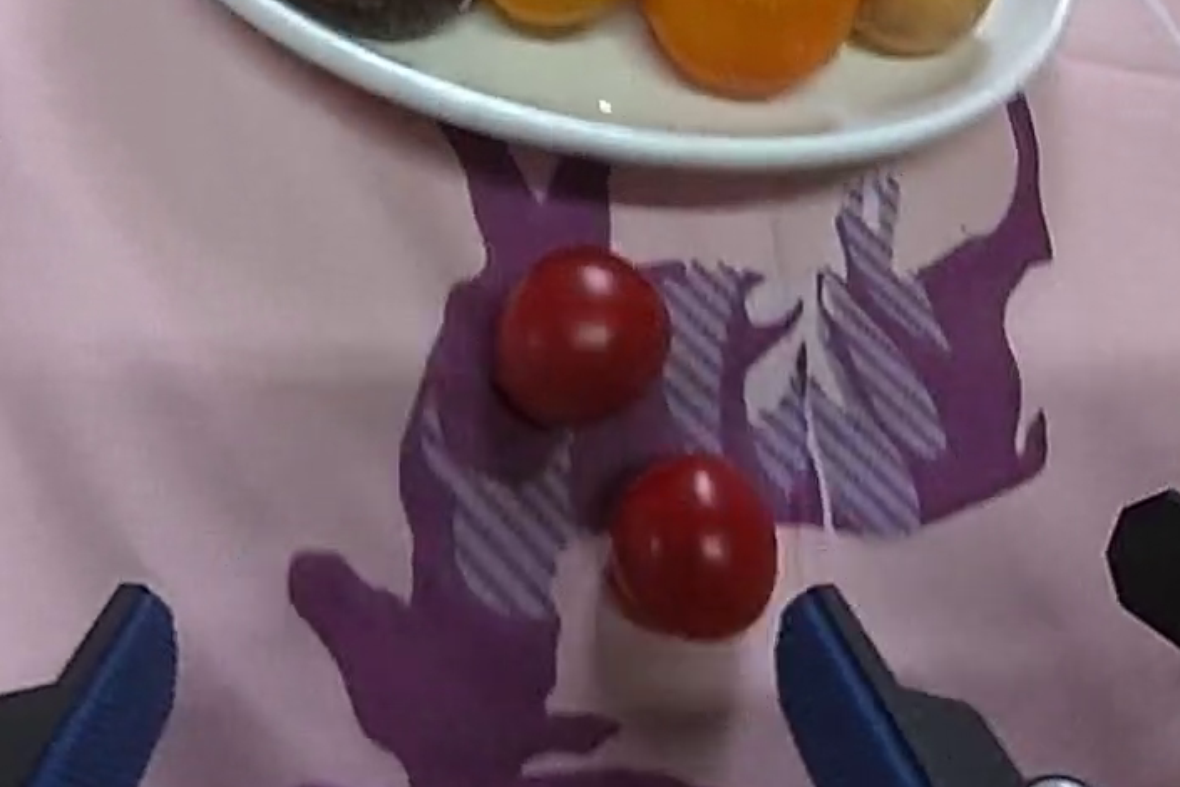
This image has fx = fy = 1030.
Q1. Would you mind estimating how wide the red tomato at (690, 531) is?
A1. 1.1 in

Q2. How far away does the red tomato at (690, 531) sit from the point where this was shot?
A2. 6.4 in

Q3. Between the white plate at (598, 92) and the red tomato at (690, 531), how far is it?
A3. 3.9 in

